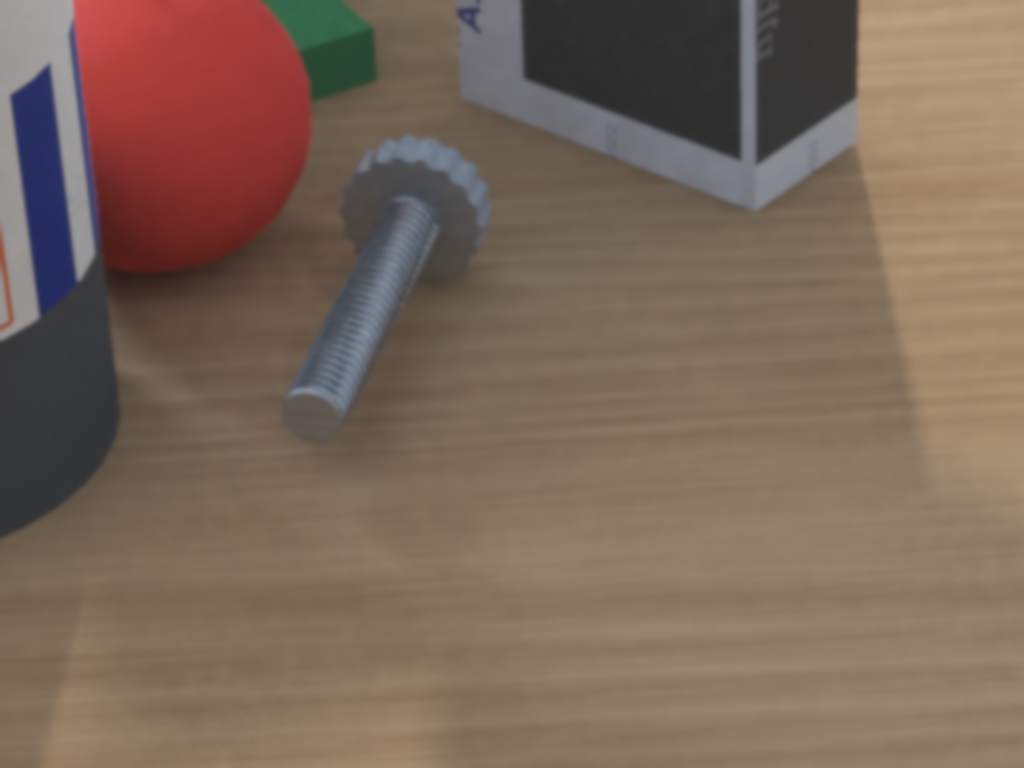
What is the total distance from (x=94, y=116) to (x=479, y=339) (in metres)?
0.085

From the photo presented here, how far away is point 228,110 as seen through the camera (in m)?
0.673

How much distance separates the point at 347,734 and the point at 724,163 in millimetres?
180

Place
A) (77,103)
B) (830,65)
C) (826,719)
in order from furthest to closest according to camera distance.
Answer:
(830,65)
(77,103)
(826,719)

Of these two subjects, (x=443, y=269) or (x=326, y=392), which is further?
(x=443, y=269)

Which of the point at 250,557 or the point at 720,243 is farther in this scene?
the point at 720,243

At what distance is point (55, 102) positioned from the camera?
1.994 ft

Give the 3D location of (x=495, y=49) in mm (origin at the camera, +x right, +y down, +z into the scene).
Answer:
(-3, -70, 744)

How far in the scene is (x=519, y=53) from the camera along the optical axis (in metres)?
0.739

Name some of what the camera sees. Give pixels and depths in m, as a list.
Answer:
- bolt (397,245): 0.674 m

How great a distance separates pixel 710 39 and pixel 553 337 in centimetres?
7.0

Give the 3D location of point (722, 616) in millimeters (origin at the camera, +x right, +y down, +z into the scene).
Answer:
(36, 40, 606)

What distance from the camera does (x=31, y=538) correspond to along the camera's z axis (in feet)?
2.075

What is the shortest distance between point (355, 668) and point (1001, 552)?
0.115 m

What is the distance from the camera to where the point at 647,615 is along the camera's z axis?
0.607 meters

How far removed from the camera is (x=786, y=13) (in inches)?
27.49

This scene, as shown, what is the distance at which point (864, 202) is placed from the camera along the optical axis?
718 mm

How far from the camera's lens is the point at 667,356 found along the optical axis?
0.674m
